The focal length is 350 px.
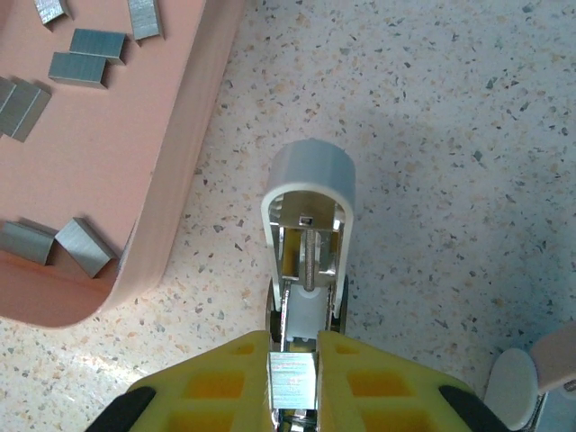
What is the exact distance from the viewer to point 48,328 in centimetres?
10.5

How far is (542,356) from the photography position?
0.108 m

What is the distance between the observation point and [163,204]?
0.124m

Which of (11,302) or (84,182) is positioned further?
(84,182)

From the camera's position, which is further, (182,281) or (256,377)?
(182,281)

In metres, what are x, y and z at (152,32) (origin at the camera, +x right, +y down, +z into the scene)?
(-0.062, -0.084, 0.158)

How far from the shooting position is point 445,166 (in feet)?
0.468

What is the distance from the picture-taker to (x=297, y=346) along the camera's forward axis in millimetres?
117

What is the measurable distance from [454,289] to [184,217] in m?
0.114

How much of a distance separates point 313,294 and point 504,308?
0.251 ft

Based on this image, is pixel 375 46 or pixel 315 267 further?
pixel 375 46

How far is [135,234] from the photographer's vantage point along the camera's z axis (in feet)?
0.349

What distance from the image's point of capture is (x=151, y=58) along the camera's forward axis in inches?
6.36

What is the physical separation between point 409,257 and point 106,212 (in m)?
0.130

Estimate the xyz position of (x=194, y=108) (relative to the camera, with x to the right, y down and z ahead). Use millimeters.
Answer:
(-35, -41, 130)

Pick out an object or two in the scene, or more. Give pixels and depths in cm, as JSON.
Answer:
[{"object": "white stapler", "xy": [308, 193], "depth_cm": 8.3}]

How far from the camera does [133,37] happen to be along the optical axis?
164mm

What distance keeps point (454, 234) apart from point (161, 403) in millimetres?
120
